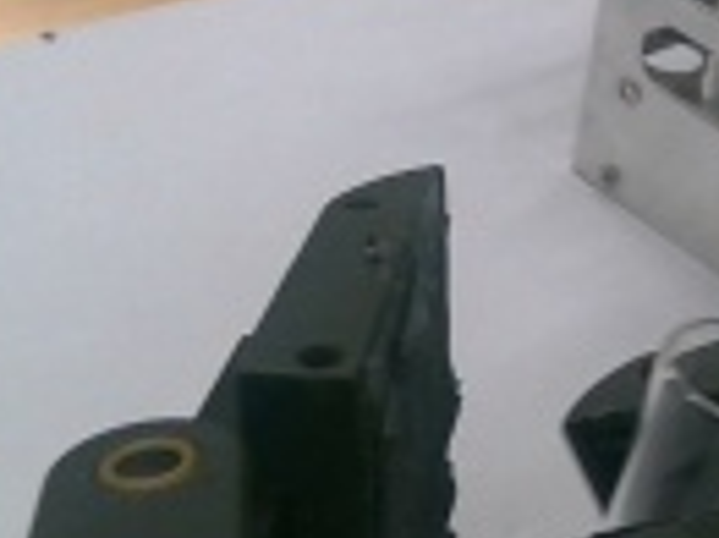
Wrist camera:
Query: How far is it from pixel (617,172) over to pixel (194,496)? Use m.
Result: approx. 0.293 meters
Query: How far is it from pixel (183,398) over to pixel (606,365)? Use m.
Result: approx. 0.104 meters
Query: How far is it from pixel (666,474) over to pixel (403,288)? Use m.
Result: approx. 0.053 meters
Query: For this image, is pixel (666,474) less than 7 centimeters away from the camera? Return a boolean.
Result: false
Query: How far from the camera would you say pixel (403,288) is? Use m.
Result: approx. 0.089 meters
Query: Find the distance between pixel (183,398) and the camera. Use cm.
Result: approx. 29.0 centimeters
